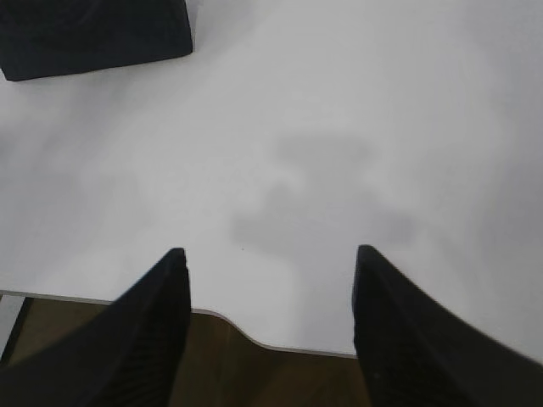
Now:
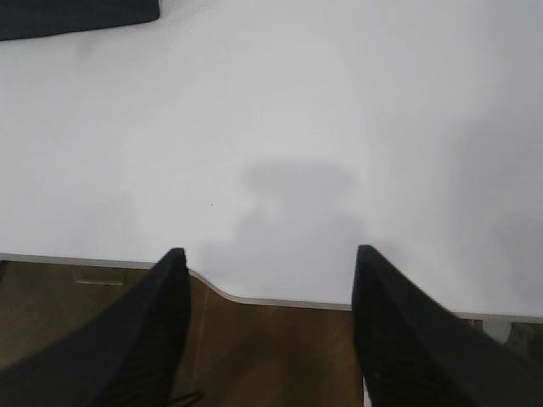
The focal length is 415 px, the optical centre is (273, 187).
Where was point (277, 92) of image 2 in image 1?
[306, 131]
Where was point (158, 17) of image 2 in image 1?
[191, 51]
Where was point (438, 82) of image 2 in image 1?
[469, 122]
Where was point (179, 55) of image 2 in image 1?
[211, 91]
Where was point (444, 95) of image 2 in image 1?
[474, 136]
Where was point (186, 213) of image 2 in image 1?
[216, 256]
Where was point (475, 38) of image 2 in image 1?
[509, 73]
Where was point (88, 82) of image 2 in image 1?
[125, 119]
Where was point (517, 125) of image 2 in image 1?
out of view
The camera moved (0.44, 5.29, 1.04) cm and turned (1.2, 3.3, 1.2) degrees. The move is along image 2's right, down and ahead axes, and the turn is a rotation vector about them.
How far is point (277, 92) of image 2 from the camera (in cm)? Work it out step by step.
Match in image 1: (306, 131)
Lens distortion: small
With the camera's turn undone = (306, 131) rotated by (-1.2, -3.3, -1.2) degrees = (281, 140)
Parallax in y = 140 − 92 = 48 px
Pixels from centre = 140 − 187 = -47 px
Depth = (focal length × move down − pixels from centre × move ahead) / parallax = (415 × 5.29 − (-47) × 1.04) / 48 = (2195.35 − (-48.88)) / 48 = 2244.23 / 48 = 46.8 cm
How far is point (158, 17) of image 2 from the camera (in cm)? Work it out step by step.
Match in image 1: (191, 51)
Lens distortion: small
With the camera's turn undone = (191, 51) rotated by (-1.2, -3.3, -1.2) degrees = (164, 61)
Parallax in y = 61 − 17 = 44 px
Pixels from centre = 61 − 187 = -126 px
Depth = (focal length × move down − pixels from centre × move ahead) / parallax = (415 × 5.29 − (-126) × 1.04) / 44 = (2195.35 − (-131.04)) / 44 = 2326.39 / 44 = 52.9 cm
